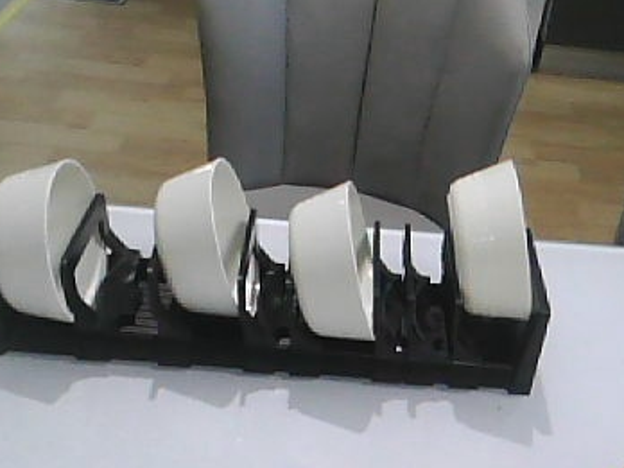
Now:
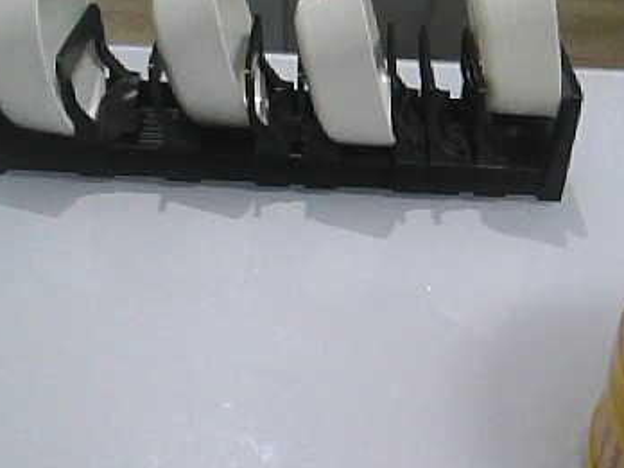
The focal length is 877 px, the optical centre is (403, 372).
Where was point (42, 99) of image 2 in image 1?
[44, 290]
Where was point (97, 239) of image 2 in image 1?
[89, 429]
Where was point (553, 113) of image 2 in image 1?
[523, 317]
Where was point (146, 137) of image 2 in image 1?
[141, 319]
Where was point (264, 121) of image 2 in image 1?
[253, 309]
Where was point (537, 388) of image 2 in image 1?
out of view
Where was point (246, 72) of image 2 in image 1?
[239, 266]
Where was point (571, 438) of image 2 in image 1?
out of view
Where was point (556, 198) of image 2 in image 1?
[525, 391]
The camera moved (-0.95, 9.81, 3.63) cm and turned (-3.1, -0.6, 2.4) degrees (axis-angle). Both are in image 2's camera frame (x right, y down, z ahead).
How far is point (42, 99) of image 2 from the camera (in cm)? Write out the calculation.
Same point in image 1: (44, 290)
Lens distortion: small
With the camera's turn undone = (44, 290) rotated by (3.1, 0.6, -2.4) degrees = (48, 257)
Parallax in y = 257 - 99 = 158 px
Pixels from centre = 257 - 372 = -115 px
Depth = (focal length * move down - pixels from centre * move ahead) / parallax = (877 * 9.81 - (-115) * 3.63) / 158 = (8603.37 - (-417.45)) / 158 = 9020.82 / 158 = 57.1 cm
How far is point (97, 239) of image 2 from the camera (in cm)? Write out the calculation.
Same point in image 1: (89, 429)
Lens distortion: small
With the camera's turn undone = (89, 429) rotated by (3.1, 0.6, -2.4) degrees = (102, 394)
Parallax in y = 394 - 239 = 155 px
Pixels from centre = 394 - 372 = 22 px
Depth = (focal length * move down - pixels from centre * move ahead) / parallax = (877 * 9.81 - 22 * 3.63) / 155 = (8603.37 - 79.86) / 155 = 8523.51 / 155 = 55.0 cm
